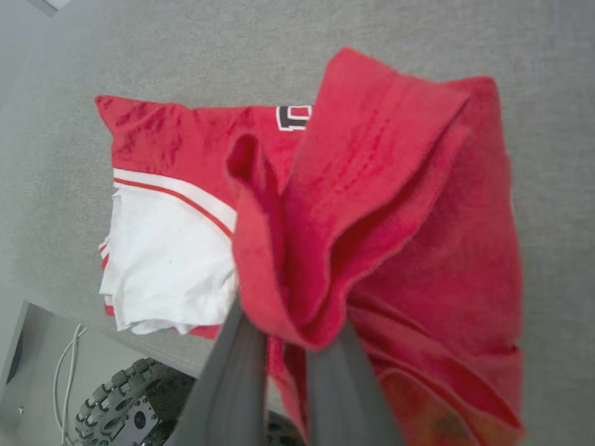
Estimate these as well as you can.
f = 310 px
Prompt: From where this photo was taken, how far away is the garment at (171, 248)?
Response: 8.5 inches

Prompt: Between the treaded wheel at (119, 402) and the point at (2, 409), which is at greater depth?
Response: The point at (2, 409)

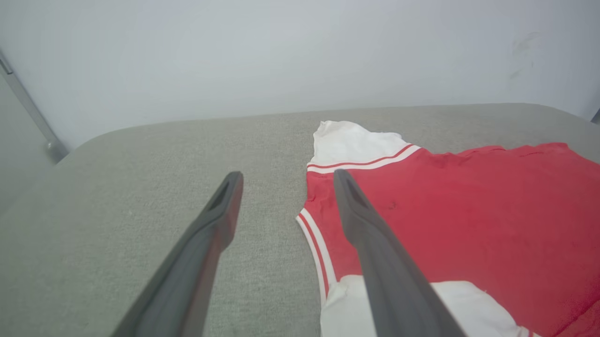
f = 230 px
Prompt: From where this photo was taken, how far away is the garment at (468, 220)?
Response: 9.5 inches

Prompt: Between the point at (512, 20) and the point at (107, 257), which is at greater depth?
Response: The point at (512, 20)

